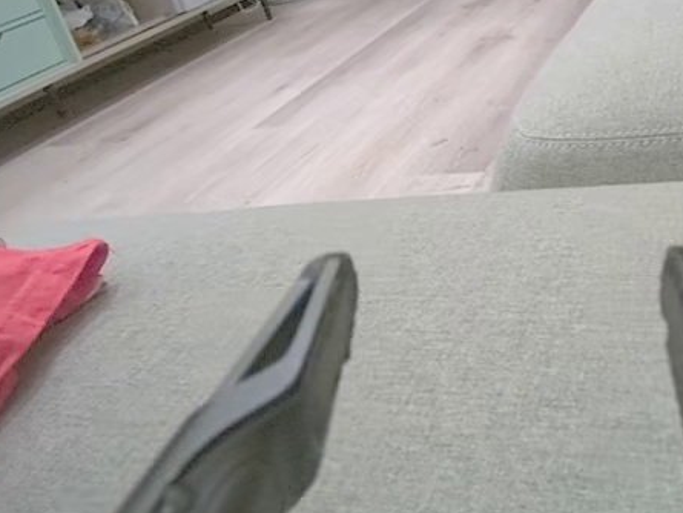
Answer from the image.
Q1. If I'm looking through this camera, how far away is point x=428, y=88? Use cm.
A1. 176.2 cm.

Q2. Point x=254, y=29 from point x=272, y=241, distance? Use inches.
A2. 108.0 in.

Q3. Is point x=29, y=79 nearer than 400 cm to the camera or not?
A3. Yes.

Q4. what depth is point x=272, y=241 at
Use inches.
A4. 16.3 in.

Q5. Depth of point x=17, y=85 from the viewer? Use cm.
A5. 223.0 cm.

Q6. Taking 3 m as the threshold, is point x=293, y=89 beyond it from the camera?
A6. No.

